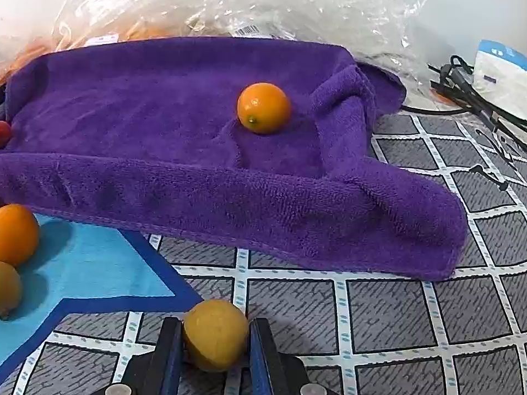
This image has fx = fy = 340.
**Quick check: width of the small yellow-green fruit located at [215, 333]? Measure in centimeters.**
2.1 cm.

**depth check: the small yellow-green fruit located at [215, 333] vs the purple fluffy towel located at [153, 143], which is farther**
The purple fluffy towel.

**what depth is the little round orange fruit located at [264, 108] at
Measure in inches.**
7.5 in.

